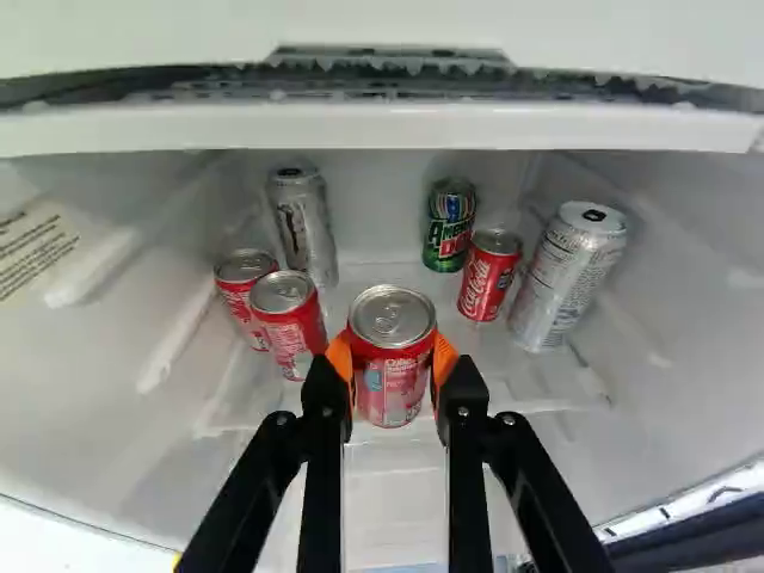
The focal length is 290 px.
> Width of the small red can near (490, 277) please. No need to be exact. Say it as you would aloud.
two inches
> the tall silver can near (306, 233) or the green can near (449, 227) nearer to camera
the tall silver can
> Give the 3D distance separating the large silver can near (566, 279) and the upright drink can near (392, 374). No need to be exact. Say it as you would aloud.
seven inches
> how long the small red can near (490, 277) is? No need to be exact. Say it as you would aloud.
five inches
